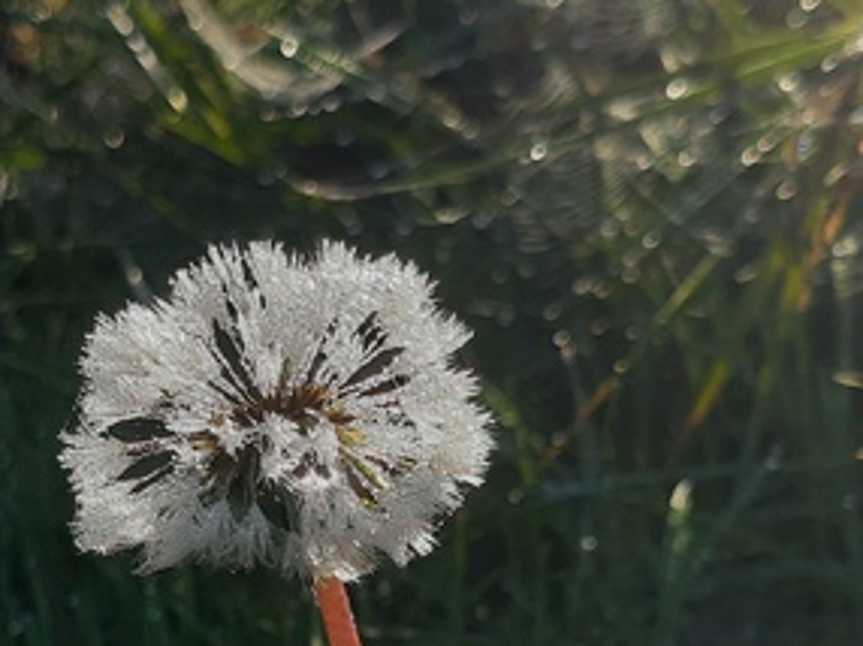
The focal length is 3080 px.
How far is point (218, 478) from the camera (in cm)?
30.7
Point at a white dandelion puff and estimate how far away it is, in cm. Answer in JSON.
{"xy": [276, 418], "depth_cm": 30.5}
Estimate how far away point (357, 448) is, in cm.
31.2
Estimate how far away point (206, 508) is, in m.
0.31
